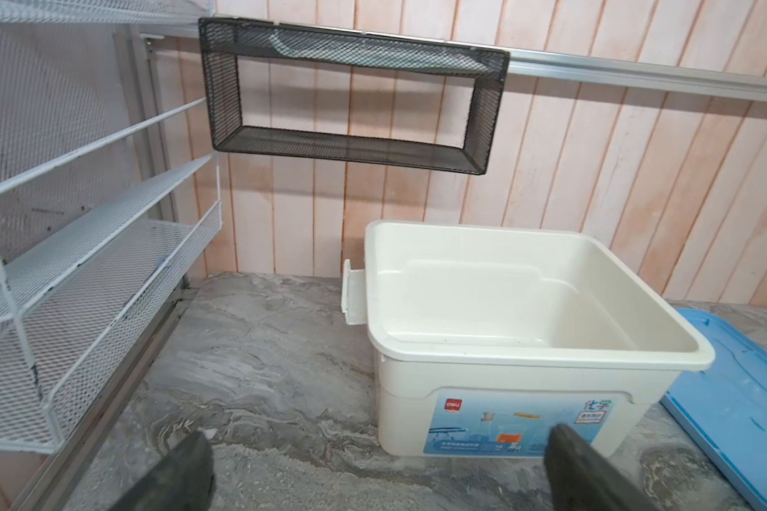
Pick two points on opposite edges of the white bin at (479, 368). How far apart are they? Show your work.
True size ≈ 26.4 cm
Edge pixels: (526, 455), (528, 230)
Size in pixels = √((528 − 526)² + (455 − 230)²) = 225 px
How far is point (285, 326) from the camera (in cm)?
57.1
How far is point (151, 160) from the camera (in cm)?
56.0
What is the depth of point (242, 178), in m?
0.612
